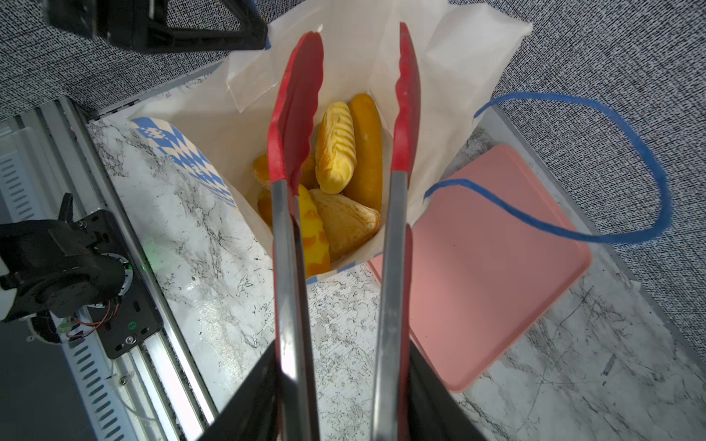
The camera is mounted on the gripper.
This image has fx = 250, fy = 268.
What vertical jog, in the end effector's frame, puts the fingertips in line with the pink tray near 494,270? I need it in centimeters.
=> It's 19.7 centimeters down in the gripper's frame.
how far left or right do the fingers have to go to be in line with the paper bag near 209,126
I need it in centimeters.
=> Best guess: 10.5 centimeters to the left.
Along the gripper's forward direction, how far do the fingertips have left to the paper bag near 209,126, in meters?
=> 0.147 meters forward.
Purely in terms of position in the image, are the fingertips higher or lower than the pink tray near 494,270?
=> The fingertips are lower in the image.
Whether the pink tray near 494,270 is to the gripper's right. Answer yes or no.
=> Yes
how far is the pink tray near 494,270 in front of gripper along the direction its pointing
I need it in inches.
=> That'd be 11.2 inches.
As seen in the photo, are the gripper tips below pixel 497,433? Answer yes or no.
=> No.
